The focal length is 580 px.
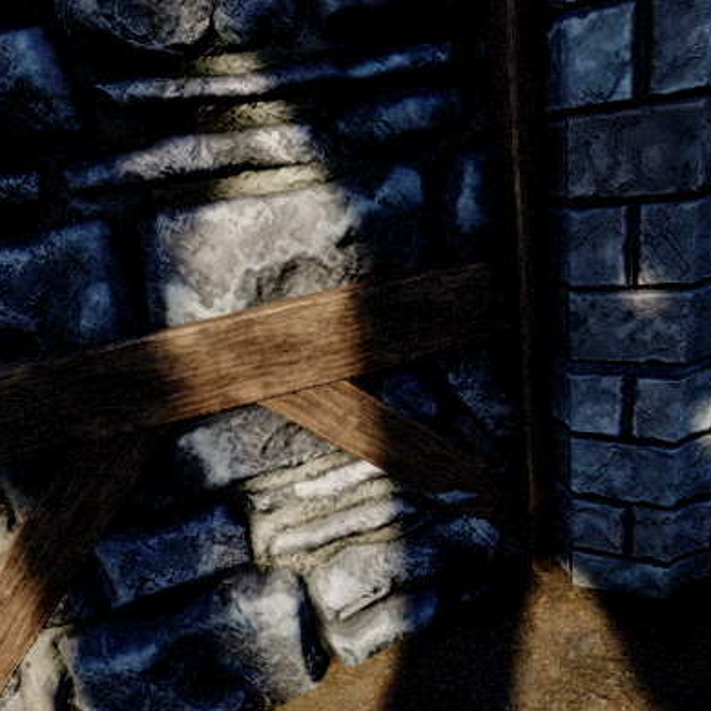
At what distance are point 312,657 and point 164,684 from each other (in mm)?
532

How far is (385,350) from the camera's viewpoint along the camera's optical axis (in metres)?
1.90

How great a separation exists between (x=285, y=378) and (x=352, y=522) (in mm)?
625

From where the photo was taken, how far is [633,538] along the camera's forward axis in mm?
1998

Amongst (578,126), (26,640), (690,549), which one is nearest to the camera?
(578,126)

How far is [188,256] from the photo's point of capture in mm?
1782

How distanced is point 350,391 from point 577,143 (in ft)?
3.21

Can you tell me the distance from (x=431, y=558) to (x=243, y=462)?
0.85m

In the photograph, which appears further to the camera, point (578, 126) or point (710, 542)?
point (710, 542)

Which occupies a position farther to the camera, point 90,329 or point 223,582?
point 223,582

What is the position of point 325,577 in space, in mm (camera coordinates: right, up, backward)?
(-110, -824, -2086)

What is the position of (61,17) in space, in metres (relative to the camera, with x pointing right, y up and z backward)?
(-0.75, 0.85, -1.61)

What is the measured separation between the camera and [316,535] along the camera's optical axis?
2045mm

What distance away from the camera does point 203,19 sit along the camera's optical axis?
5.46 feet

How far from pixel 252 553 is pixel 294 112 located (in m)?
1.46

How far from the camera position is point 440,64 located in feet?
5.94

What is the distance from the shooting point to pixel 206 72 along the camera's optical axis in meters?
1.75

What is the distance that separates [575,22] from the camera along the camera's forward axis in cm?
157

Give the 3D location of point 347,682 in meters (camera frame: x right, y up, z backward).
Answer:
(-0.03, -1.26, -2.13)

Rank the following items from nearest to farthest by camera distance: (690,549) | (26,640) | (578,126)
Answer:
1. (578,126)
2. (26,640)
3. (690,549)

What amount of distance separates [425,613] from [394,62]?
1917mm

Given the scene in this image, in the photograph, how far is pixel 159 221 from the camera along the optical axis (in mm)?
1749

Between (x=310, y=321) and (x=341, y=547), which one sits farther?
(x=341, y=547)
